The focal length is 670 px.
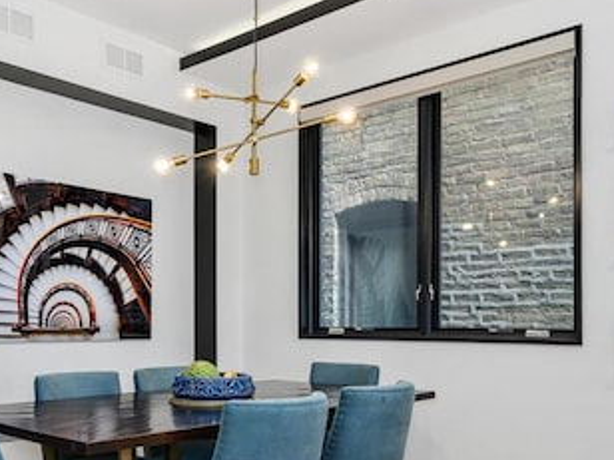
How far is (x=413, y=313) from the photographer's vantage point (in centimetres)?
450

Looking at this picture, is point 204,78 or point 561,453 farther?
point 204,78

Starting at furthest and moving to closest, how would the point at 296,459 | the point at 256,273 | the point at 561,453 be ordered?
the point at 256,273 > the point at 561,453 > the point at 296,459

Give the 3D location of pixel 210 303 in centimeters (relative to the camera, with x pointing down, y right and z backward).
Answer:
(58, -76, -517)

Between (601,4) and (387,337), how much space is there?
221 cm

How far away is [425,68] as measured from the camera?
14.9 feet

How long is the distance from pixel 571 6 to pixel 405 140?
119 cm

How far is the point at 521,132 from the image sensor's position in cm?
424

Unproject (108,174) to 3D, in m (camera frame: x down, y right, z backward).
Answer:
(-0.38, -1.39, -4.62)

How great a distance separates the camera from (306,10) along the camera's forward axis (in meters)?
4.31

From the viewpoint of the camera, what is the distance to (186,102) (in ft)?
16.6

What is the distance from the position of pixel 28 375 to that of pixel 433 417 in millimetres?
2545

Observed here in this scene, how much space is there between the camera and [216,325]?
17.0 ft

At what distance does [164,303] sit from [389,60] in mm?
2284

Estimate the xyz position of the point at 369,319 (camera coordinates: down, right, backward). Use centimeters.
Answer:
(64, 43, -476)

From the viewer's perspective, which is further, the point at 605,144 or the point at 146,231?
the point at 146,231

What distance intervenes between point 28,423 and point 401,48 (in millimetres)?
3454

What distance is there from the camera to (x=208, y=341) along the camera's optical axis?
16.8ft

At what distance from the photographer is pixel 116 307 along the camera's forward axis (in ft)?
14.7

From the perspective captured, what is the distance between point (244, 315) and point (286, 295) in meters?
0.45

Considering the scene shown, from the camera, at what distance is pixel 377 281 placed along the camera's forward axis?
4.76 m

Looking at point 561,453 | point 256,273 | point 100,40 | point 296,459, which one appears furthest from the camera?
point 256,273

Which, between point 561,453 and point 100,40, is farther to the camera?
point 100,40
